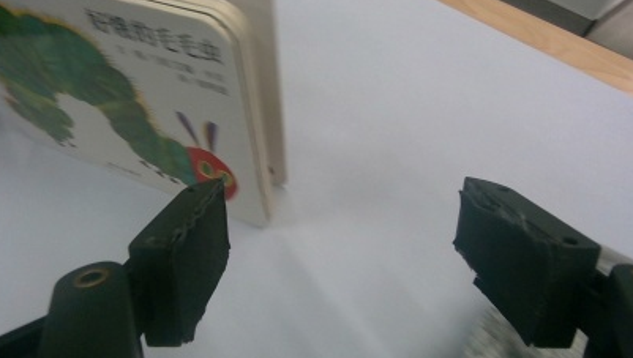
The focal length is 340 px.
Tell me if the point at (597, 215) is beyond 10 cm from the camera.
yep

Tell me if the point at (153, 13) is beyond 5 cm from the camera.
yep

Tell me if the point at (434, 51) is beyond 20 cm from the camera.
yep

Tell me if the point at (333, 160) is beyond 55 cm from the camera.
nope

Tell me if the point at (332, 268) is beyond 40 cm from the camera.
nope

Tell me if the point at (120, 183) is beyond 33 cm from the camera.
nope

